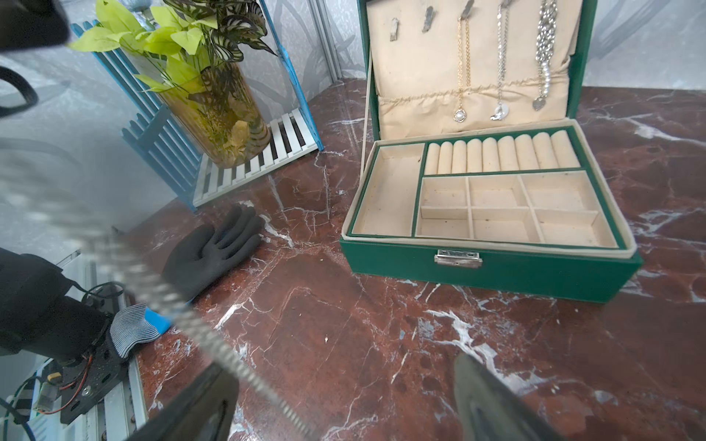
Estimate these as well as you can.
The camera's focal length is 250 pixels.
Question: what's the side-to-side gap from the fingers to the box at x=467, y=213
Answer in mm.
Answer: 119 mm to the right

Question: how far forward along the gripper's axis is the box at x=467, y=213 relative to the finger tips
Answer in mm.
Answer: 162 mm

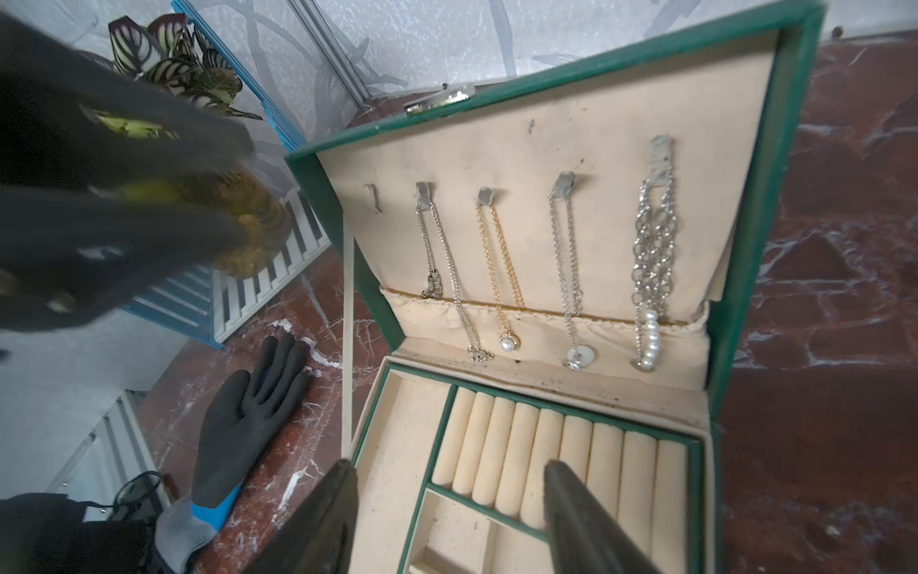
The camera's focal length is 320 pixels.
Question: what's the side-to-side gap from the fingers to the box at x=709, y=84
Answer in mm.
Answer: 85 mm to the right

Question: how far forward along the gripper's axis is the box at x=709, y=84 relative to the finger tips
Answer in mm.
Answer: 61 mm

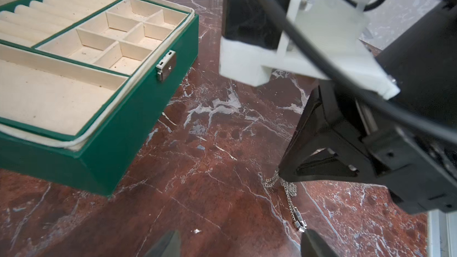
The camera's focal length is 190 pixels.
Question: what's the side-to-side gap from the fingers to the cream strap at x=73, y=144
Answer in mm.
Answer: 98 mm to the left

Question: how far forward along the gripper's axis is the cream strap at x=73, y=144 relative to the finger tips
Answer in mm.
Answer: 33 mm

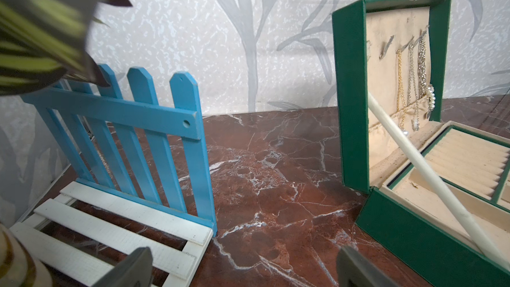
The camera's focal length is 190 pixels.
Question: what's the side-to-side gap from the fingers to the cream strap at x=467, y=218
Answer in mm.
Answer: 172 mm to the right

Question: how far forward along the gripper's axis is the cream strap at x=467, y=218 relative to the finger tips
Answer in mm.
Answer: 46 mm

